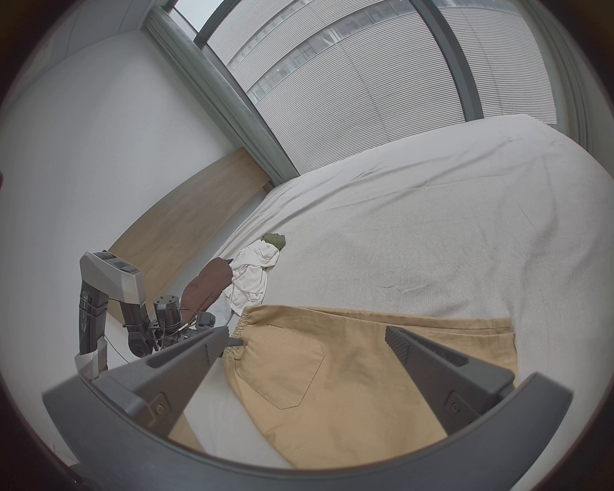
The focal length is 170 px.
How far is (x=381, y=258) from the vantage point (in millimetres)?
313

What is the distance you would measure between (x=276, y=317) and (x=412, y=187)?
483 mm

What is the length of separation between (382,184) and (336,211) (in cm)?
17.9

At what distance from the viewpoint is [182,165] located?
3.019 ft

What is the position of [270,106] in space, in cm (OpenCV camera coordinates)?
(-27.6, -107.9, 102.8)

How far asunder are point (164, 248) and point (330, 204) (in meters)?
0.928

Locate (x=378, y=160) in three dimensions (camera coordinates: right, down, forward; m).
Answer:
(0.334, -0.402, 0.685)

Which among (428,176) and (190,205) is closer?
(428,176)

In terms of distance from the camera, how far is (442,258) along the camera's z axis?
0.762 feet

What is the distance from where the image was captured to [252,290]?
0.448 metres

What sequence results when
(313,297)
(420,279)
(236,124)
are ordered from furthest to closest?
(236,124)
(313,297)
(420,279)

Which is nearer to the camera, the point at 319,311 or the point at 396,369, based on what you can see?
the point at 396,369

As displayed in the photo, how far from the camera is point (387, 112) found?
0.800 metres

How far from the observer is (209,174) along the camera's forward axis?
1.017 m

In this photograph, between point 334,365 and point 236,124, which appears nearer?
point 334,365

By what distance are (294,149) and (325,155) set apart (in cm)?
26.5

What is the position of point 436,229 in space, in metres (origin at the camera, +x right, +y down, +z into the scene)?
(0.258, -0.033, 0.277)

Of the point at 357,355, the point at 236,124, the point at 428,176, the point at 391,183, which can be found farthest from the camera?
the point at 236,124

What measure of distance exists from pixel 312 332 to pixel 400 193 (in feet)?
1.382

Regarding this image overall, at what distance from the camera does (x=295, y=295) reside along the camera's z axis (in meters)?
0.375

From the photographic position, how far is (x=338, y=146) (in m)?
1.091

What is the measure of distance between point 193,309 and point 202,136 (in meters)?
1.295

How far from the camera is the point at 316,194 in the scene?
74.9cm
